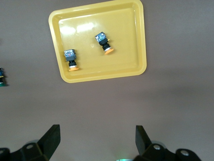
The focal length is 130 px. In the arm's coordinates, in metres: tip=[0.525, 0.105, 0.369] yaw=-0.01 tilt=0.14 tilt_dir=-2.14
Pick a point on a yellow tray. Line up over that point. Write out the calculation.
Yellow tray: pixel (53, 20)
Spot straight below the gripper: (110, 75)
Gap right in the picture: about -0.205 m
Gap up in the picture: about 0.202 m
Picture right, in the arm's axes = (cos(yaw), sin(yaw)) = (cos(-0.01), sin(-0.01)) = (1.000, -0.010)
Picture up, in the arm's axes = (-sin(yaw), cos(yaw)) = (0.010, 1.000)
Move = gap right * picture right + gap up * picture up = -0.205 * (1.000, -0.010) + 0.202 * (0.010, 1.000) = (-0.203, 0.204) m
Goal = tip + move = (0.525, 0.105) + (-0.203, 0.204) = (0.322, 0.309) m
Length of the move = sqrt((-0.203)^2 + 0.204^2) = 0.288 m
Lined up to begin with (within 0.02 m)? 0.288 >= 0.02, so no
